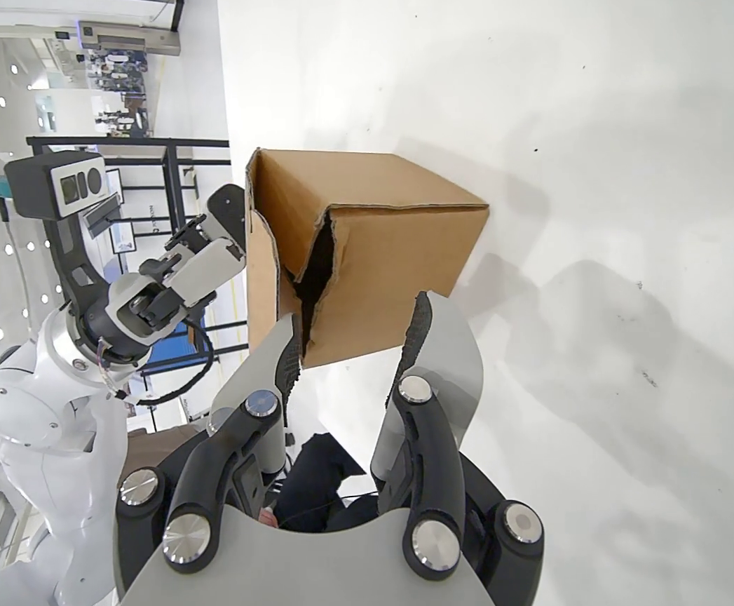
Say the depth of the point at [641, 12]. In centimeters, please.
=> Approximately 10.3cm.
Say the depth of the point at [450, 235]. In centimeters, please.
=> Approximately 15.3cm.
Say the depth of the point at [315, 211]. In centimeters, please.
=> Approximately 12.2cm.
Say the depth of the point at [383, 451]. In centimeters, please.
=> Approximately 8.8cm.
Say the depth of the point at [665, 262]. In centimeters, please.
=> Approximately 11.0cm.
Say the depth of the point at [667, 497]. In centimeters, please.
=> Approximately 11.5cm.
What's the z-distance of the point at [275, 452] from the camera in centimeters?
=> Approximately 7.9cm.
